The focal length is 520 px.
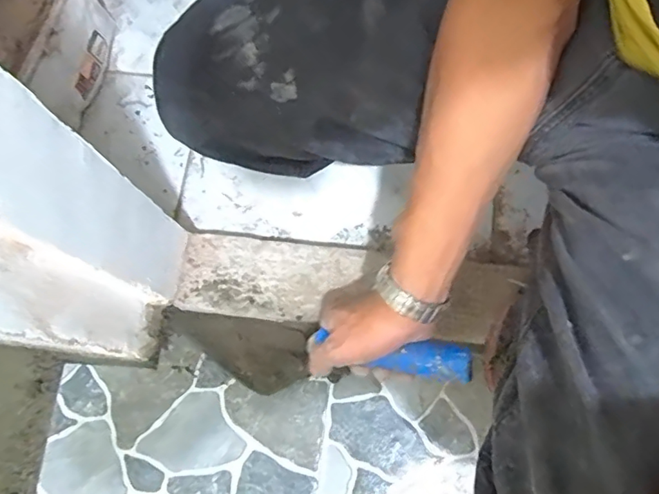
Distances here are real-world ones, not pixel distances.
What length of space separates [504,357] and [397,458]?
0.529ft

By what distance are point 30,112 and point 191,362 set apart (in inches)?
12.78

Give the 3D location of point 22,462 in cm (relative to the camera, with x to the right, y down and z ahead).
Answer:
(-33.6, 23.8, 58.7)

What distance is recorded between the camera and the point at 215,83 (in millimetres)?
430

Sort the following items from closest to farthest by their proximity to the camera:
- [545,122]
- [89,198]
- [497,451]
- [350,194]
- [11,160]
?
[497,451] < [11,160] < [545,122] < [89,198] < [350,194]

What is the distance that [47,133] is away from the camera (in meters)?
0.362

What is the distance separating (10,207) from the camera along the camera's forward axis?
13.16 inches

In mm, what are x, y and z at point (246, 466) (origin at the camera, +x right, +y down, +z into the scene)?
(-88, 235, 553)

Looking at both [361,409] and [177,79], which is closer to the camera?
[177,79]

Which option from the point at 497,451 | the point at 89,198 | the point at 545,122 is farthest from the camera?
the point at 89,198

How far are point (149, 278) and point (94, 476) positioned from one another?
234 millimetres

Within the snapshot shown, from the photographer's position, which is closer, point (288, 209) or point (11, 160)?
point (11, 160)

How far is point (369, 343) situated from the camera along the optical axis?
0.438 m

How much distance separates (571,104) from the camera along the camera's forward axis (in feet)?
1.148

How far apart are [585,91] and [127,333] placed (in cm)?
46.0

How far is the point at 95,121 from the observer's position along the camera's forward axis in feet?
2.357

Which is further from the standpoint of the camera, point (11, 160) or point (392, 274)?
point (392, 274)

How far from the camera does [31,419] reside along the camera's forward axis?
0.604m

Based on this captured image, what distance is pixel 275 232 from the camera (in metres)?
0.657

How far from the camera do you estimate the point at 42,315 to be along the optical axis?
397 millimetres

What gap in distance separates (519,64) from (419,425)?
374 mm

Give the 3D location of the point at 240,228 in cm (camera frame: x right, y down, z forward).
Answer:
(-11.1, -2.3, 66.6)

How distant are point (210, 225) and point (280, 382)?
237 millimetres
